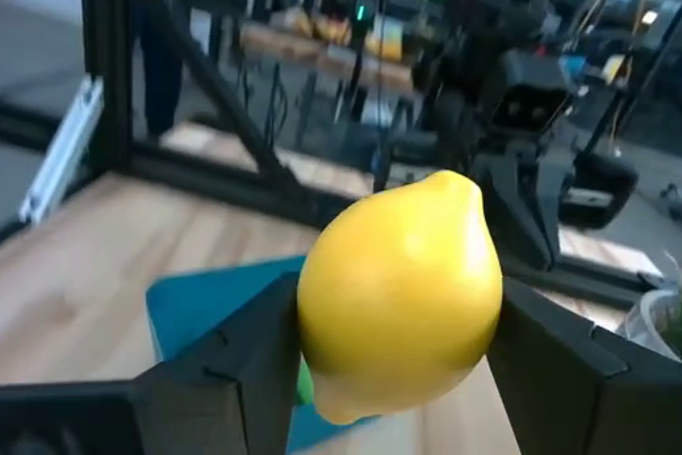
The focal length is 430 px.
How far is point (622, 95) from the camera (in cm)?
393.3
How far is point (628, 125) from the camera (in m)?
4.248
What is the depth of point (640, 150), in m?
4.272
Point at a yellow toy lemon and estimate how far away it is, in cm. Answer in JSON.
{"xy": [402, 279], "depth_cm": 8.1}
